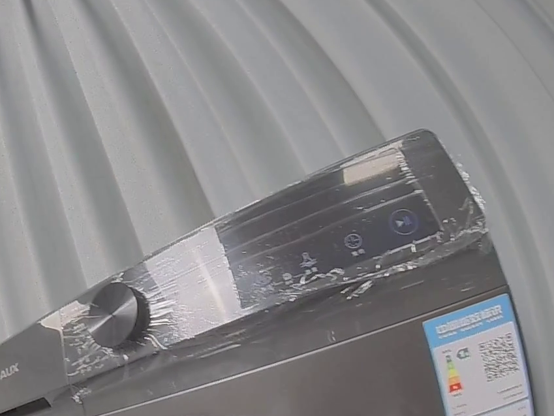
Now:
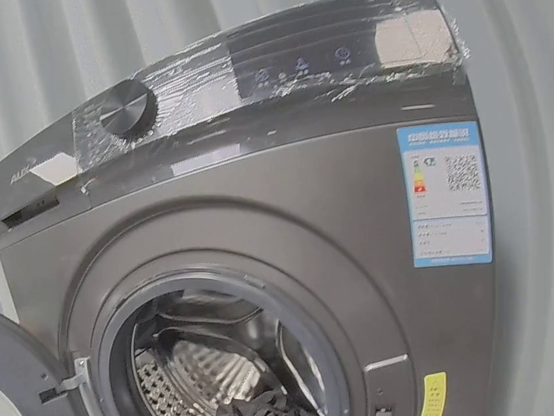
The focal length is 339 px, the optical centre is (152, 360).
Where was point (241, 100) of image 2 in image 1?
[242, 307]
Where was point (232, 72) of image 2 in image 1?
[230, 272]
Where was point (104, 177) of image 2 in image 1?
[97, 387]
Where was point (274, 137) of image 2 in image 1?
[283, 347]
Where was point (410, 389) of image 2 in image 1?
out of view
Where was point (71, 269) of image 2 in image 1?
out of view
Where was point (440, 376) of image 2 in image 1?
out of view
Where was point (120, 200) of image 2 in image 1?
[116, 414]
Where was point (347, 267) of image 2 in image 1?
out of view
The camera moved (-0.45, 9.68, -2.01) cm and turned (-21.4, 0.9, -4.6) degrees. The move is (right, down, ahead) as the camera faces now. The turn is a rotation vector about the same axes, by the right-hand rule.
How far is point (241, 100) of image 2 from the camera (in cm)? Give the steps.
Same point in image 1: (242, 307)
Lens distortion: too large to triangulate
Estimated depth ≈ 23.4 cm
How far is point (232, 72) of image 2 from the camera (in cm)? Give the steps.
Same point in image 1: (230, 272)
Lens distortion: too large to triangulate
Estimated depth ≈ 23.1 cm
